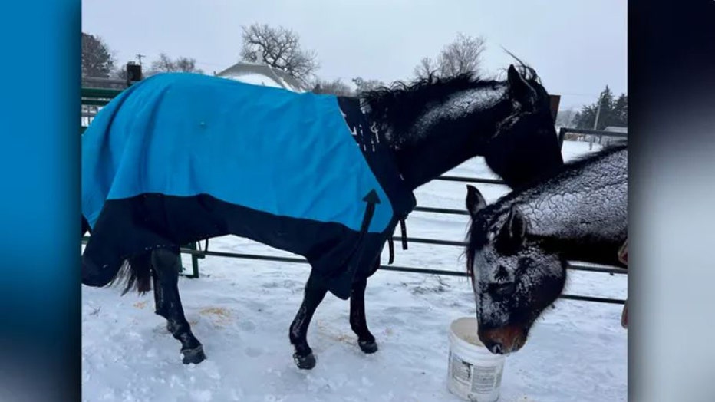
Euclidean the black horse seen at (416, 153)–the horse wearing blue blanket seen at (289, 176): 0.71 meters
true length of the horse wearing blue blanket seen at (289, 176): 2.44 meters
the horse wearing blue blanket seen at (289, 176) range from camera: 2.42 meters
